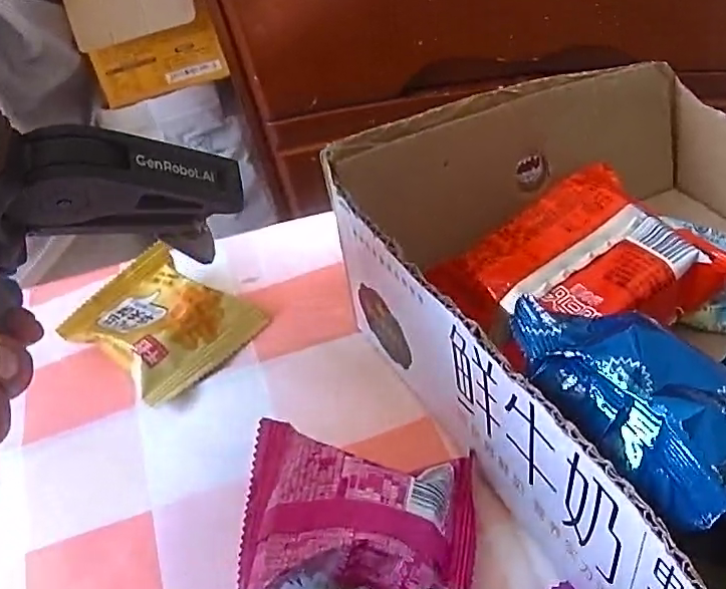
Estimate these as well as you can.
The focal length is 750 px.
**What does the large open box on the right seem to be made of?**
It seems to be made of corrugated cardboard.

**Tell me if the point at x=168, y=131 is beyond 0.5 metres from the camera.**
yes

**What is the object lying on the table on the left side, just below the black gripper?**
A gold snack packet

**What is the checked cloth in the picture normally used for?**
It is normally used to cover and protect a table.

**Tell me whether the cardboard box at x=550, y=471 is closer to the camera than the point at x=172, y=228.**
yes

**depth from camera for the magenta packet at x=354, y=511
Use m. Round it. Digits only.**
0.21

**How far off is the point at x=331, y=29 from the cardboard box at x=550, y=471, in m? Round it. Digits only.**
0.44

